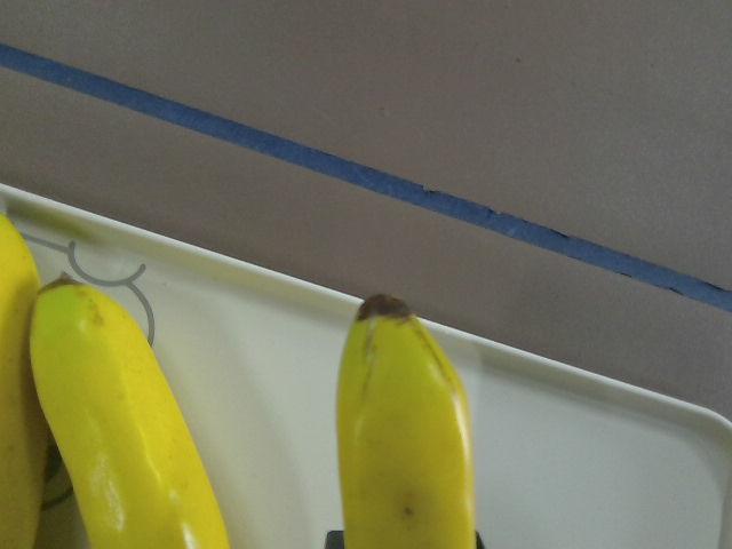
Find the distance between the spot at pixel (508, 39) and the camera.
about 24.9 cm

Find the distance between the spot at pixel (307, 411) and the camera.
about 20.5 cm

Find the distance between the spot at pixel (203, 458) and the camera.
about 19.8 cm

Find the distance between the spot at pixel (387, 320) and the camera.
about 13.0 cm

